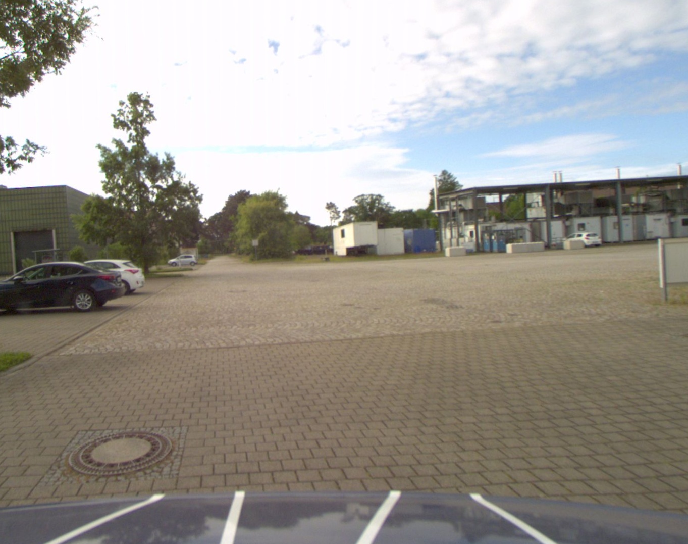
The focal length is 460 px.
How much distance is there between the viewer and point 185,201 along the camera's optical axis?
31500 millimetres

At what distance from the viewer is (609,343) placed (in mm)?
7840

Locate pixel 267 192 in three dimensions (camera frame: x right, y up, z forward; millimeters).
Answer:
(-11832, 11704, 66342)

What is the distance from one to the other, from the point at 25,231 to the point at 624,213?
66.0 m

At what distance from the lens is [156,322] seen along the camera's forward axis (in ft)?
34.7

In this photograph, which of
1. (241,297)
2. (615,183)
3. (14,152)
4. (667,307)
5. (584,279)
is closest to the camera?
(14,152)

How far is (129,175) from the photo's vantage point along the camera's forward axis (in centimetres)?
2794

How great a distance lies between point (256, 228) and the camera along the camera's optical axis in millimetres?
60579

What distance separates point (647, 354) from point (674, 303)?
5393 mm

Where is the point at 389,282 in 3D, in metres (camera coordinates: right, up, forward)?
(1.77, -0.44, 22.00)

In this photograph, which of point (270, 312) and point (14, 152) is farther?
point (270, 312)

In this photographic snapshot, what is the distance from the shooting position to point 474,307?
39.7ft

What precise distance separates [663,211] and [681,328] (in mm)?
60746

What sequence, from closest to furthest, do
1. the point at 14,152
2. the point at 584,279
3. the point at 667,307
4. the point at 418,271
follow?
the point at 14,152 < the point at 667,307 < the point at 584,279 < the point at 418,271

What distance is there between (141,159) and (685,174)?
5685 centimetres

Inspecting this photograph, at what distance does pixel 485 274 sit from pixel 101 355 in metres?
18.9

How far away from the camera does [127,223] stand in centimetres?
3008

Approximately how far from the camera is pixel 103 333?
9.20m

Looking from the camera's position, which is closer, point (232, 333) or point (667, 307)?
point (232, 333)

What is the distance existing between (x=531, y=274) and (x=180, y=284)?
1664cm

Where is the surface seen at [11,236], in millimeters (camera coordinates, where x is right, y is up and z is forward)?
(-38169, 4077, 45611)

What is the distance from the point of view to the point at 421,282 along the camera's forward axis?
20.9 meters

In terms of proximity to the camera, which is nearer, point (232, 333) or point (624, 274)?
point (232, 333)
